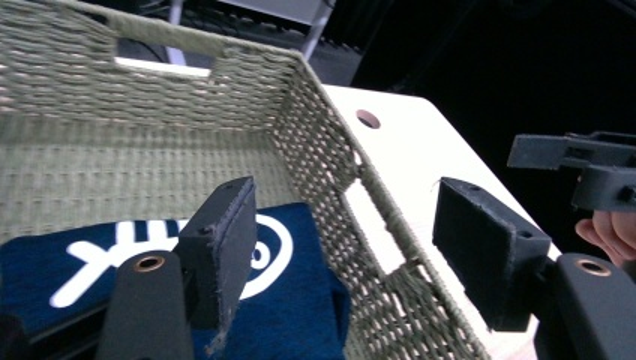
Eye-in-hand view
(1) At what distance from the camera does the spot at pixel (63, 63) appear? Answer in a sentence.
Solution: From the lens, the spot at pixel (63, 63) is about 26.1cm away.
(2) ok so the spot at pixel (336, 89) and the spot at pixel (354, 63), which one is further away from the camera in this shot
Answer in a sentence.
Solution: For the spot at pixel (336, 89) versus the spot at pixel (354, 63), the deeper object is the spot at pixel (354, 63).
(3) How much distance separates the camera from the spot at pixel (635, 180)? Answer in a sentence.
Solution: The distance between the lens and the spot at pixel (635, 180) is 17.6cm.
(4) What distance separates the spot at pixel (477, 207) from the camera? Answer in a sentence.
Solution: In camera coordinates, the spot at pixel (477, 207) has a depth of 8.3cm.
